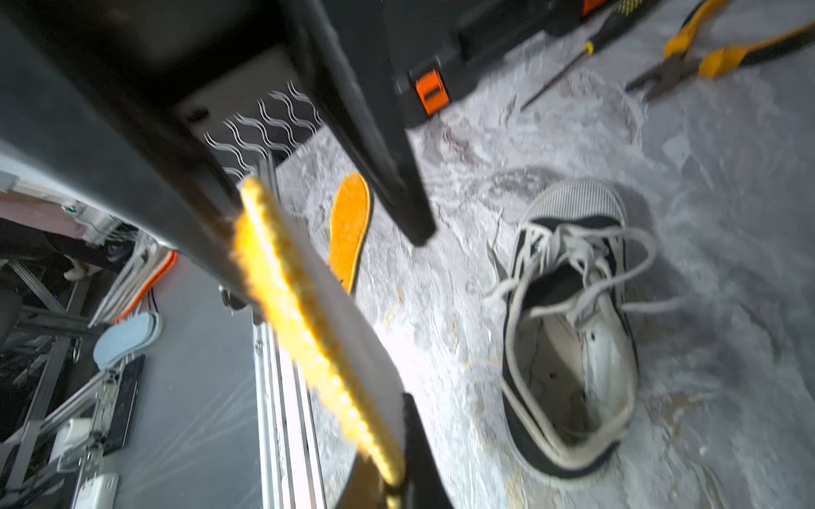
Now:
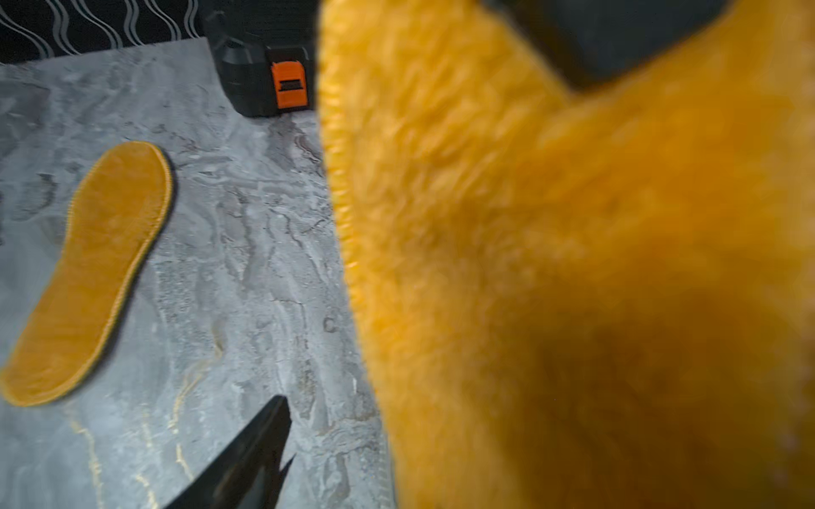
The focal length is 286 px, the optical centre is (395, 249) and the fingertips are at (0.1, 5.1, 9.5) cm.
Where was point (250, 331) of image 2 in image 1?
[417, 291]
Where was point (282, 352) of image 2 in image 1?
[436, 305]
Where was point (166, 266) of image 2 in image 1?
[371, 250]
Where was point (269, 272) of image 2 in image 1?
[427, 249]
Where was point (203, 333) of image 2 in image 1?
[392, 291]
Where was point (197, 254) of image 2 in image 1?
[386, 241]
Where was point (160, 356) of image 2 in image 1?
[373, 304]
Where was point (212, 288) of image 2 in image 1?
[394, 262]
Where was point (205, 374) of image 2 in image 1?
[394, 316]
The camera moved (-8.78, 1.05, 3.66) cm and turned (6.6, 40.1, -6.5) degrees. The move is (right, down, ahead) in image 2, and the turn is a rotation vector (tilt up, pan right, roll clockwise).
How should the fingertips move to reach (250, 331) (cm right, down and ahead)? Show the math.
Match in image 1: (417, 291)
Lens distortion: small
Corrected for the turn = (417, 291) rotated by (-6.6, -40.1, 6.5) degrees = (177, 330)
Shift in x = 177 - 250 = -73 px
Pixels from centre = 177 - 395 = -218 px
Depth = (focal length × move right - pixels from centre × move ahead) / shift = (286 × (-8.78) - (-218) × 3.66) / (-73) = (-2511.08 - (-797.88)) / (-73) = -1713.2 / (-73) = 23.5 cm
Right of the camera ≈ -11.9 cm
Down from the camera ≈ 6.3 cm
Offset = (right, down, depth) - fingertips = (-11.9, 6.3, 23.5) - (0.1, 5.1, 9.5) = (-12.0, 1.2, 14.0) cm
Would closing now pinch that exact spot? no
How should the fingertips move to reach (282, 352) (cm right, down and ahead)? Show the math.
Match in image 1: (436, 305)
Lens distortion: small
Corrected for the turn = (436, 305) rotated by (-6.6, -40.1, 6.5) degrees = (203, 347)
Shift in x = 203 - 282 = -79 px
Pixels from centre = 203 - 395 = -192 px
Depth = (focal length × move right - pixels from centre × move ahead) / shift = (286 × (-8.78) - (-192) × 3.66) / (-79) = (-2511.08 - (-702.72)) / (-79) = -1808.36 / (-79) = 22.9 cm
Right of the camera ≈ -9.1 cm
Down from the camera ≈ 7.7 cm
Offset = (right, down, depth) - fingertips = (-9.1, 7.7, 22.9) - (0.1, 5.1, 9.5) = (-9.2, 2.6, 13.4) cm
Would closing now pinch that exact spot? no
